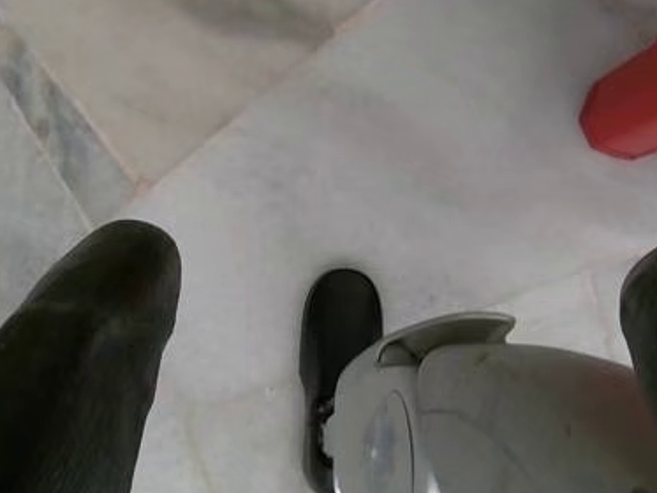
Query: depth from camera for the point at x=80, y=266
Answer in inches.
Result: 3.4
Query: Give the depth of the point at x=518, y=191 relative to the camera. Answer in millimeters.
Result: 642
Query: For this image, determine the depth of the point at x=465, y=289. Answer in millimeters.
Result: 634
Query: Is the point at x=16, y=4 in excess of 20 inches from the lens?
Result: Yes.
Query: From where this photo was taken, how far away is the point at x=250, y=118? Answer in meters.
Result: 0.630
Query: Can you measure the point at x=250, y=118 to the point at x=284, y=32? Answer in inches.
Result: 3.3
